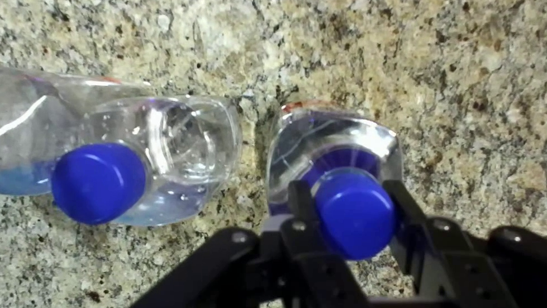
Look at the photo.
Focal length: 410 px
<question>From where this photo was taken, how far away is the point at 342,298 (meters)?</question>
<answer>0.088 metres</answer>
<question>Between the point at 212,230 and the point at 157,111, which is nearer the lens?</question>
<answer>the point at 157,111</answer>
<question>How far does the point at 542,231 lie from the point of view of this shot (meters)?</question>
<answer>0.318 metres</answer>
